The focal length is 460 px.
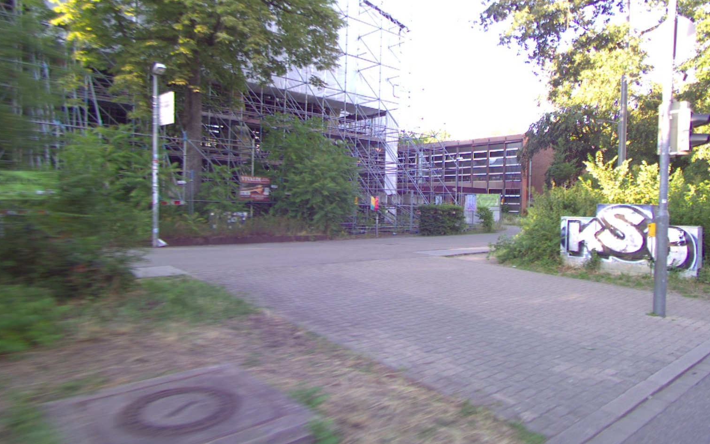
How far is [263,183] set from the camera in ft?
55.8

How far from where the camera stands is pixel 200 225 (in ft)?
43.9

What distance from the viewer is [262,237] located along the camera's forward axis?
47.6 ft

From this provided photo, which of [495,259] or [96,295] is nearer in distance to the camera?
[96,295]

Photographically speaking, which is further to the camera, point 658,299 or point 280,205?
point 280,205

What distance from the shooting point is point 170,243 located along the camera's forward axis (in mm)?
12691

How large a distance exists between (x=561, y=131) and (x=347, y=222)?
23.6 m

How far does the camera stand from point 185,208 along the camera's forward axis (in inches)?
619

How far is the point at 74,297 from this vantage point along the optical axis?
17.6ft

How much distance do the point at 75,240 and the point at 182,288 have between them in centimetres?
173

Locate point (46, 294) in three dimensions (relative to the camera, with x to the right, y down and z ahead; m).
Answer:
(-3.29, 0.74, 4.98)

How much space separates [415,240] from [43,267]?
12.6 metres

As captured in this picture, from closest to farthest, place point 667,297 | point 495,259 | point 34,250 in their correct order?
point 34,250 < point 667,297 < point 495,259

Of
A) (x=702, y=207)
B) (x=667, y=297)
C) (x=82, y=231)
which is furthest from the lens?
(x=702, y=207)

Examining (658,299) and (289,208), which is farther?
(289,208)

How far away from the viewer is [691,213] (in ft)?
30.9

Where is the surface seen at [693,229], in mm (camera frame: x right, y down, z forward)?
(6648, 151, 9077)

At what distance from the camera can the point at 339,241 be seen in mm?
15224

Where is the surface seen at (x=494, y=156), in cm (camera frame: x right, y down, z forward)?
(1460, -665, 4833)

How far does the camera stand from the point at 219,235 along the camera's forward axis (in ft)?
44.7

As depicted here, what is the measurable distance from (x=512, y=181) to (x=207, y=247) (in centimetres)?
4004

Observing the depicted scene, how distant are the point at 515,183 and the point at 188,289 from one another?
44025 mm

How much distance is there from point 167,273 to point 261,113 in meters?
15.3
